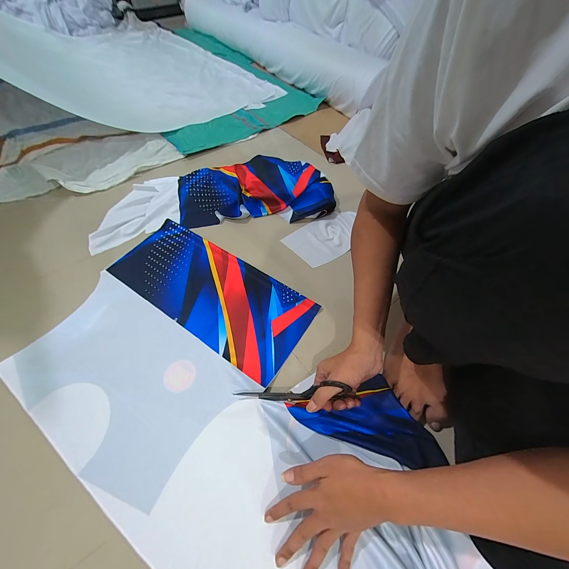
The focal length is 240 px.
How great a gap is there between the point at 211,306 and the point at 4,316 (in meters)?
0.49

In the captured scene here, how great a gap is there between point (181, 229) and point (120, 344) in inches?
13.65

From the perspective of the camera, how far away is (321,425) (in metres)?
0.43

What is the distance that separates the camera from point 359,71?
97.1cm

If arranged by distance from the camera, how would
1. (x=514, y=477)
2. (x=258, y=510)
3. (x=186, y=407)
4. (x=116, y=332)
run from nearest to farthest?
(x=514, y=477) < (x=258, y=510) < (x=186, y=407) < (x=116, y=332)

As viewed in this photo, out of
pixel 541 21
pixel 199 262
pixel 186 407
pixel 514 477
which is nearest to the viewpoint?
pixel 541 21

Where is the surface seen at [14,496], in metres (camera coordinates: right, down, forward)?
(-0.454, 0.356, 0.405)

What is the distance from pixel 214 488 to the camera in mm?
403

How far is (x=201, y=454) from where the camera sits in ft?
1.40

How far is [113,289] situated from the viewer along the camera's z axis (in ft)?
1.97

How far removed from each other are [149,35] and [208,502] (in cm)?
234.2

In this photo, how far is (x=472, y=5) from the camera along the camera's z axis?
0.14 m

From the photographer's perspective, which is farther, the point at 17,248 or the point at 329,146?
the point at 329,146

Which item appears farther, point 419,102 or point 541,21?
point 419,102

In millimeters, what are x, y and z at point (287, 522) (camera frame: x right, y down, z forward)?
(5, 368, 374)

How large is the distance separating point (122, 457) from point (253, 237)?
54.1cm

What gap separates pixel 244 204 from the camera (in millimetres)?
731

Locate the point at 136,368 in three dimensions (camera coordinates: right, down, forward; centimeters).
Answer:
(-30.5, 17.3, 49.9)

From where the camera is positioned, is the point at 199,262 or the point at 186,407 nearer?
the point at 186,407

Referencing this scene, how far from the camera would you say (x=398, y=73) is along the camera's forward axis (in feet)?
0.73

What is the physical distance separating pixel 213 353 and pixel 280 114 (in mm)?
1022

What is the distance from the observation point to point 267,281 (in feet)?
1.98

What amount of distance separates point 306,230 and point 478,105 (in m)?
0.53
